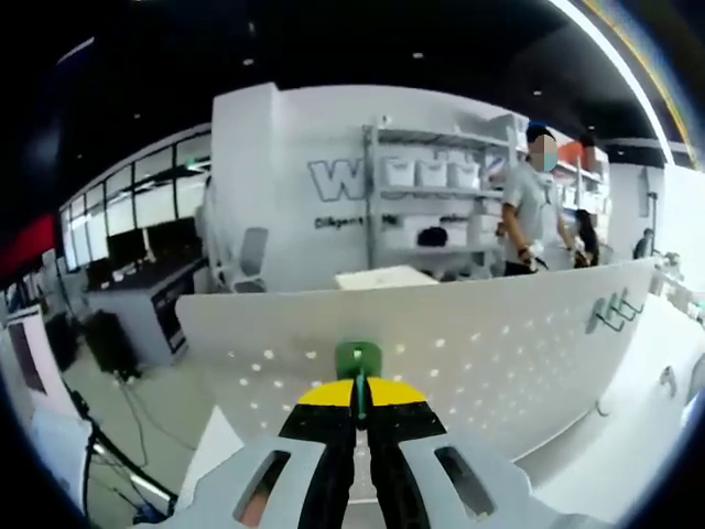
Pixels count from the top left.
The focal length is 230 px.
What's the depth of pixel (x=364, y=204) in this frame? 2501 millimeters
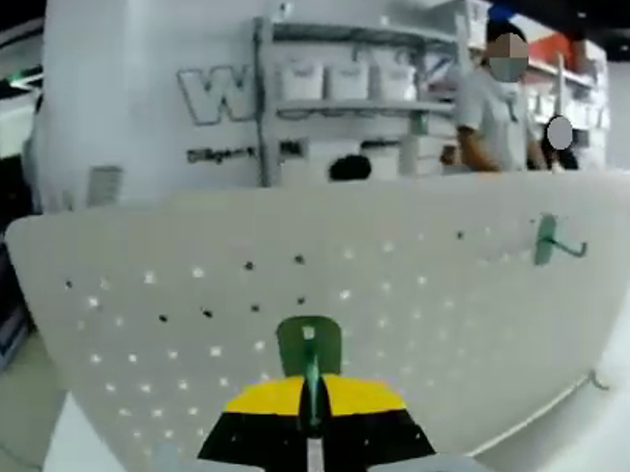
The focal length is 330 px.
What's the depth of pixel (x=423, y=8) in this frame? 2424 millimeters
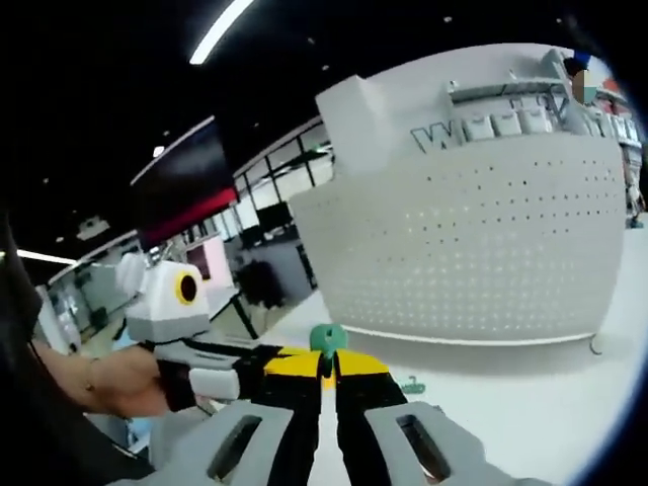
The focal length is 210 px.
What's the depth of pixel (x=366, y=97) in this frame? 2172 millimeters
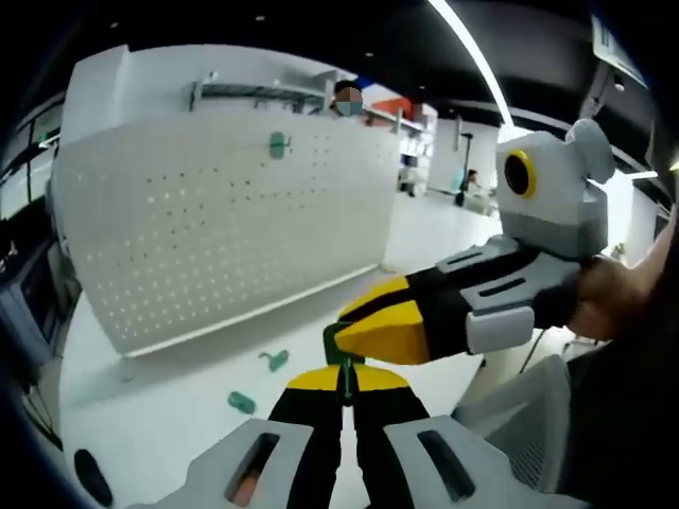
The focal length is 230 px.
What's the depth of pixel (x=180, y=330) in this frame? 319 millimeters
